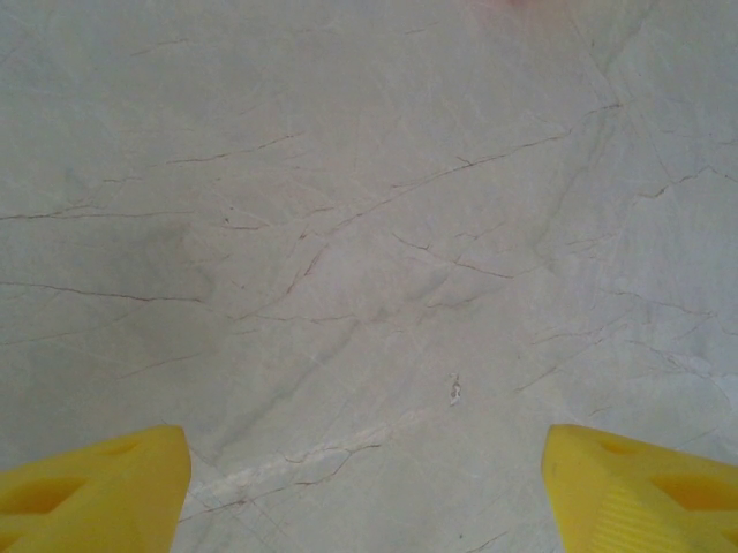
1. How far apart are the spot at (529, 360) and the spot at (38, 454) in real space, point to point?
Estimated: 18.0 centimeters.
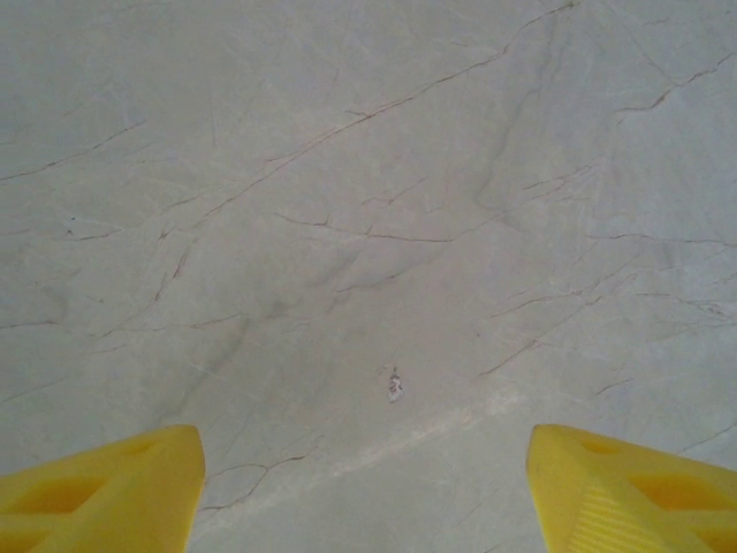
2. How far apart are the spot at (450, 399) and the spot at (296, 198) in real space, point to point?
Estimated: 8.7 centimeters.
